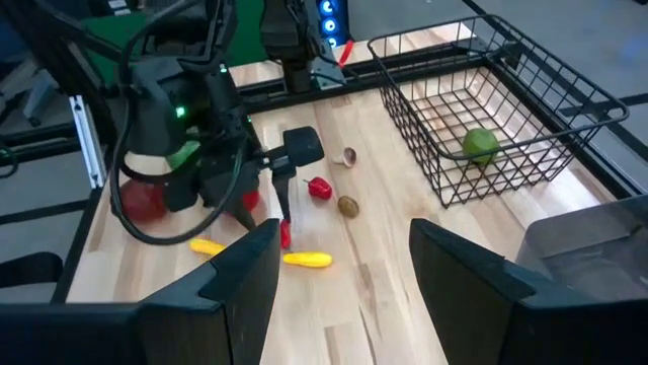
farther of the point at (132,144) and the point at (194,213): The point at (194,213)
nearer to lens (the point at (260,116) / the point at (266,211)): The point at (266,211)
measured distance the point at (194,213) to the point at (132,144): 0.220 m
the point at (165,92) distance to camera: 0.265 m
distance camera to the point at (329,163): 0.523 m
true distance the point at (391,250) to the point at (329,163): 0.175 m
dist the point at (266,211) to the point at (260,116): 0.224 m
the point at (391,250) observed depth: 0.414 m
